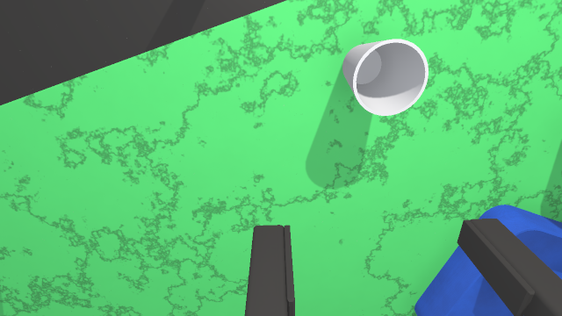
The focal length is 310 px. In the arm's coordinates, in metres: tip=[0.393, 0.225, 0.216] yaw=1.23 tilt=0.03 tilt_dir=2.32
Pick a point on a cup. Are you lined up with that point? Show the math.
Cup: pixel (386, 75)
Going straight down, the gripper lands at: (299, 78)
Gap right in the picture ≈ 0.098 m
Gap up in the picture ≈ 0.004 m
Picture right, in the arm's axes = (cos(yaw), sin(yaw)) = (cos(1.23), sin(1.23)) = (0.334, 0.942)
Picture up, in the arm's axes = (-sin(yaw), cos(yaw)) = (-0.942, 0.334)
Move = gap right × picture right + gap up × picture up = 0.098 × (0.334, 0.942) + 0.004 × (-0.942, 0.334) = (0.029, 0.094) m
Goal = tip + move = (0.393, 0.225) + (0.029, 0.094) = (0.422, 0.319) m
Distance to move = √(0.029² + 0.094²) = 0.098 m
Lined up (within 0.02 m)? 0.098 ≥ 0.02, so no
